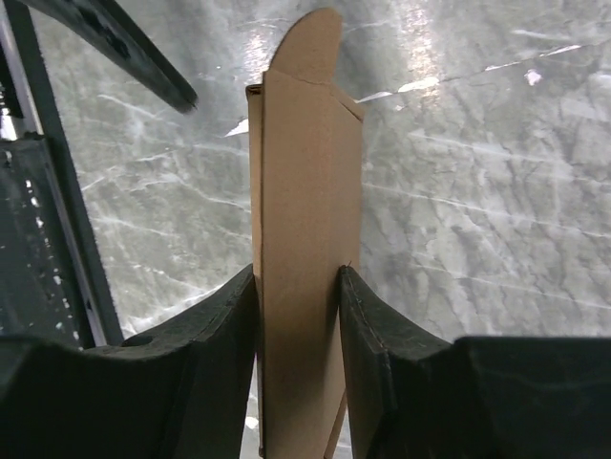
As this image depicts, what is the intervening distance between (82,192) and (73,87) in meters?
0.062

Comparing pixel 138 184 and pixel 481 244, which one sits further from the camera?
pixel 138 184

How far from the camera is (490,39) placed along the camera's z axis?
17.2 centimetres

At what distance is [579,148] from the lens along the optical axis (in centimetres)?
17.3

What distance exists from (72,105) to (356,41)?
16.9 centimetres

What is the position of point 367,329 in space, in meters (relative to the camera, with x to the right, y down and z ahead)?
(0.012, 0.023, 0.084)

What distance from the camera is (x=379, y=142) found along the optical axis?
190mm

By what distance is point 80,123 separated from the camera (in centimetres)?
22.1

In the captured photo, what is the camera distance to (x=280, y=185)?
108mm

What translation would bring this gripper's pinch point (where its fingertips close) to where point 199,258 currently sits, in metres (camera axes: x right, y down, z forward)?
(-0.061, 0.000, 0.071)

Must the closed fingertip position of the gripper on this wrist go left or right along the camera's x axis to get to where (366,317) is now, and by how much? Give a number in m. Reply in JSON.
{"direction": "right", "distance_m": 0.019}

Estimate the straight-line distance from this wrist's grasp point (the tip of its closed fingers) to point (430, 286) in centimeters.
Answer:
8.3

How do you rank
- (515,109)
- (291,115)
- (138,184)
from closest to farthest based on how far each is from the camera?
(291,115) → (515,109) → (138,184)

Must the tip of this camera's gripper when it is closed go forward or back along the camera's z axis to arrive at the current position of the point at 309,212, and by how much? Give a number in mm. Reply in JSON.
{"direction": "back", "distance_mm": 35}

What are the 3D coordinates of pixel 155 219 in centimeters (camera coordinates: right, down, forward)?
(-9.3, -0.5, 22.2)

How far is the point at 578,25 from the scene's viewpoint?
16.5cm

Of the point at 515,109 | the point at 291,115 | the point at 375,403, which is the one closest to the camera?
the point at 375,403

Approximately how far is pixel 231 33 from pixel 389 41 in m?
0.082

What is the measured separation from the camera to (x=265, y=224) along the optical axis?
108 millimetres

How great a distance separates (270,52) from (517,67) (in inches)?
4.70

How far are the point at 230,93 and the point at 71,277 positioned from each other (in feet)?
0.527

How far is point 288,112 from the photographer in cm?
10.6

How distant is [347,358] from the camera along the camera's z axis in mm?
108

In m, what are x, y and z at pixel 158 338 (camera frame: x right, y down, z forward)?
(-0.032, 0.023, 0.078)

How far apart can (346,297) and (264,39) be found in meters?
0.146

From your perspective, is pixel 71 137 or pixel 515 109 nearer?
pixel 515 109

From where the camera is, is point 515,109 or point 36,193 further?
point 36,193
